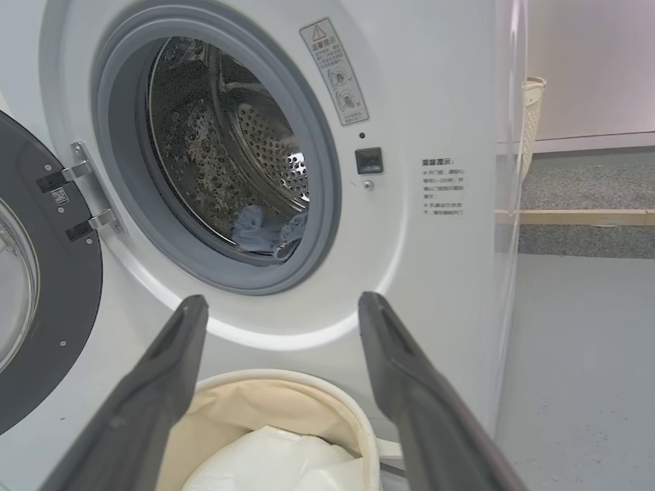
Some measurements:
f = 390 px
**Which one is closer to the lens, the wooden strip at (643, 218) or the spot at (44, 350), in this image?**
the spot at (44, 350)

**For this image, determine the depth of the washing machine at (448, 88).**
roughly 277mm

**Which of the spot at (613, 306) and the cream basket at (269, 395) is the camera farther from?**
the spot at (613, 306)

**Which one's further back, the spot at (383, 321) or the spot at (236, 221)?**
the spot at (236, 221)

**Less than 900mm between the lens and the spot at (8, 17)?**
yes

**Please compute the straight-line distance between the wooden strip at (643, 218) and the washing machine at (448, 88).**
roughly 843mm

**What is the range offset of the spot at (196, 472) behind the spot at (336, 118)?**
roughly 187mm

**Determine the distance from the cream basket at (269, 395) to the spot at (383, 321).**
roughly 480mm

